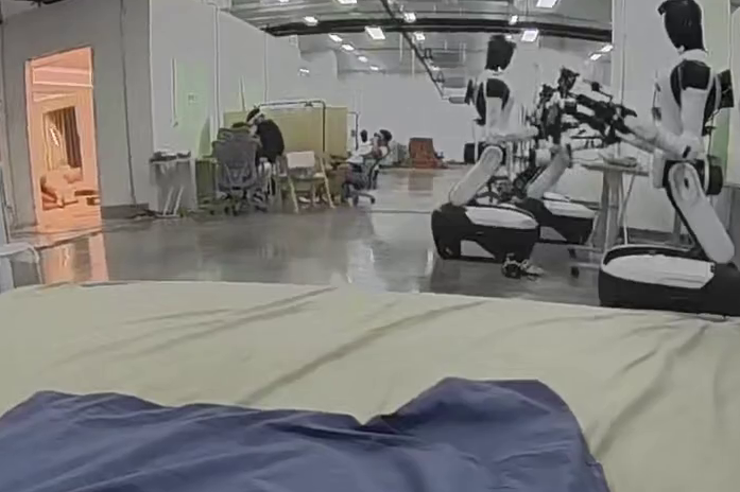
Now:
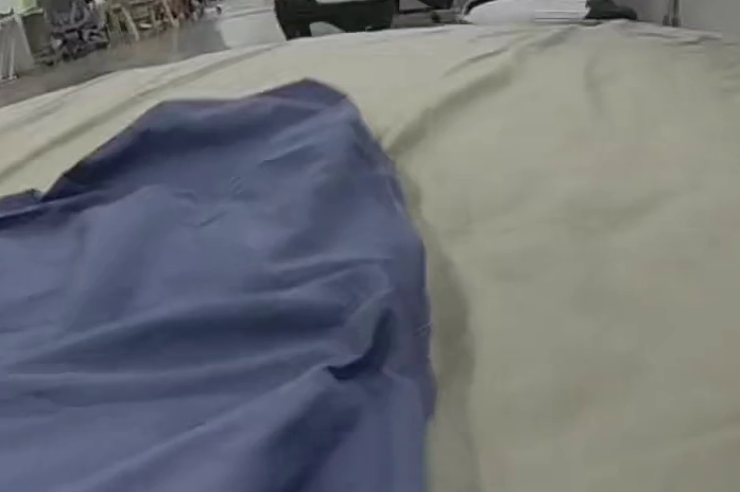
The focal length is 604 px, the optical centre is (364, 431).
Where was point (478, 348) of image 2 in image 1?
out of view
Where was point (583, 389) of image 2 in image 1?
out of view
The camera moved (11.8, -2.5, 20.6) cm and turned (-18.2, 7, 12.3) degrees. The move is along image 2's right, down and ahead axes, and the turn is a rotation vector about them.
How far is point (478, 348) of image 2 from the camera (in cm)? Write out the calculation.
In image 1: out of view, so can't triangulate
Depth: about 20.2 cm
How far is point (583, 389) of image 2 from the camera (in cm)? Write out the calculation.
In image 1: out of view, so can't triangulate
Depth: about 18.3 cm
